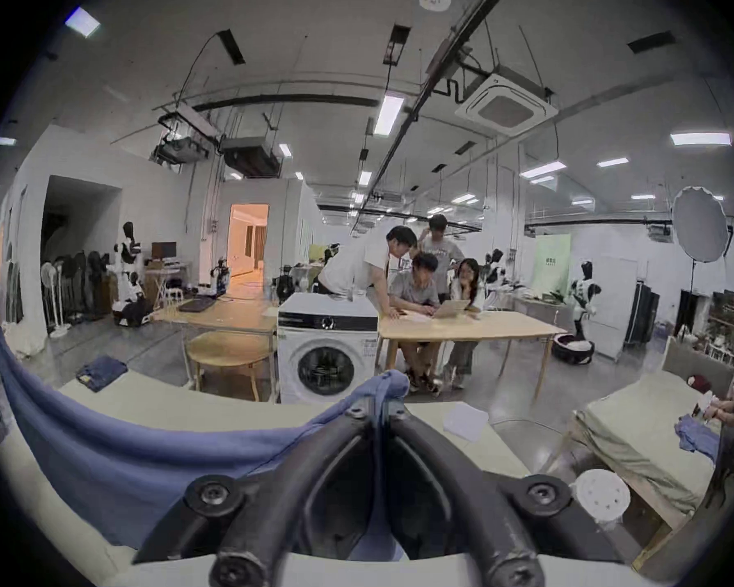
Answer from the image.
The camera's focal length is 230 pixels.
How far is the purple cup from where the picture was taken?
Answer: purple cup not visible
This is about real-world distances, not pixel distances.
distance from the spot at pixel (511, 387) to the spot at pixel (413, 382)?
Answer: approximately 1.13 m
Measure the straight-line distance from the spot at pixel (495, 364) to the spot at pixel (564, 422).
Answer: approximately 1.32 m
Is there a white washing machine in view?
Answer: yes
